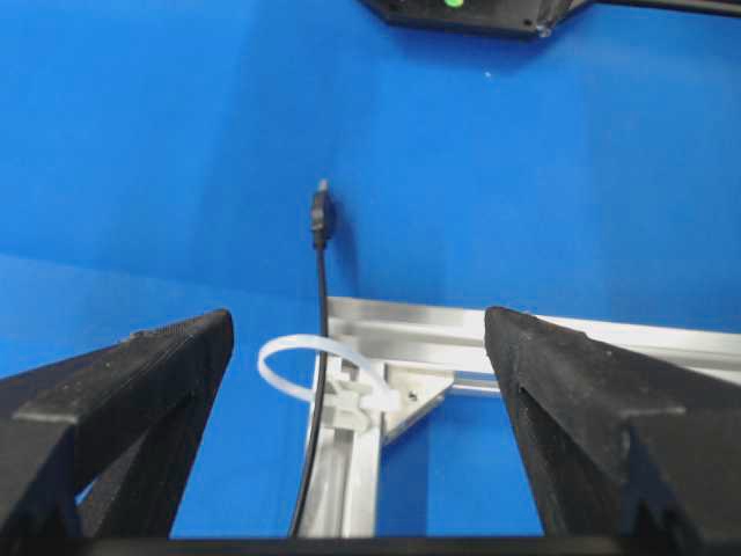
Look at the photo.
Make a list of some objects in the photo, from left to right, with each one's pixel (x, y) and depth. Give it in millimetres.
1. black cable: [322, 218]; 346 mm
2. white cable tie: [382, 397]; 292 mm

